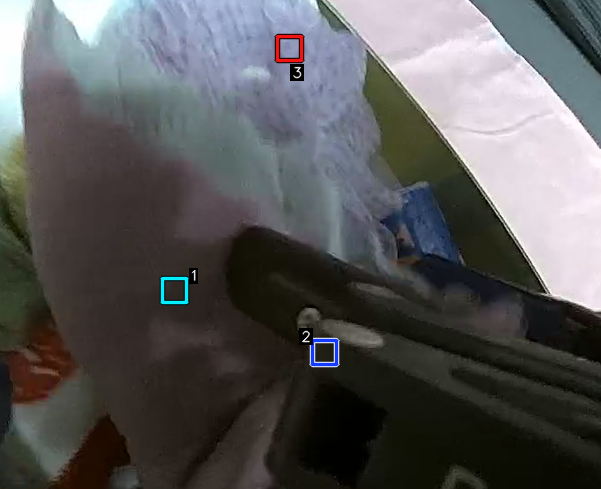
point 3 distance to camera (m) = 0.166
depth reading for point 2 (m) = 0.066
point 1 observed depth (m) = 0.130
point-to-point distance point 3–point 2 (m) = 0.125
